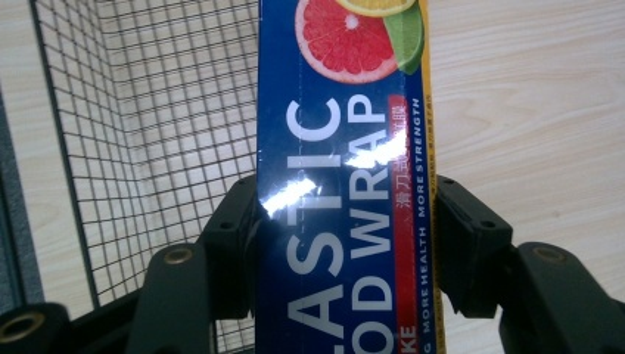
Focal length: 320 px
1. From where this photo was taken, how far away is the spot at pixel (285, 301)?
69 millimetres or so.
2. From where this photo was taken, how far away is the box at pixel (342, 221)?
71 millimetres or so.
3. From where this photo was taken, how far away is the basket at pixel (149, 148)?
248 millimetres or so.
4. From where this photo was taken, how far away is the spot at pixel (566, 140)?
267 millimetres or so.
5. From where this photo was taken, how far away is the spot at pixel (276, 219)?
72 millimetres or so.
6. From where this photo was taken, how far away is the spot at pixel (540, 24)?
269 millimetres or so.
